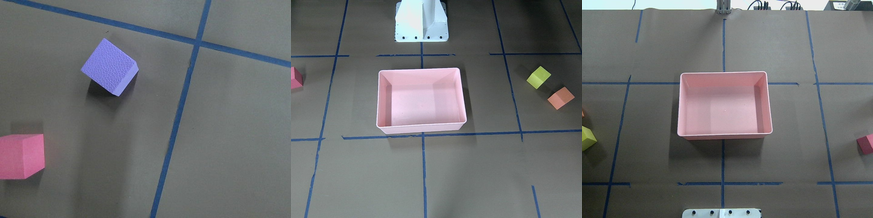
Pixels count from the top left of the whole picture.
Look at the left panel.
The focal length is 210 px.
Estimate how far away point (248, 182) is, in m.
0.361
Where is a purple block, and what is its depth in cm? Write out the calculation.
Position in the image: (109, 67)
Opposite edges: (91, 53), (129, 82)
Apparent size = √((129 - 91)² + (82 - 53)²) = 48 px
Actual size ≈ 7.3 cm
Depth = focal length × actual size / apparent size = 210 × 7.3 / 48 = 31.9 cm
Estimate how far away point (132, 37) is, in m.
0.369
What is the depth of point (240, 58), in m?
0.359
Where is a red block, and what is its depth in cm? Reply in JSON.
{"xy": [21, 155], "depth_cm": 31.2}
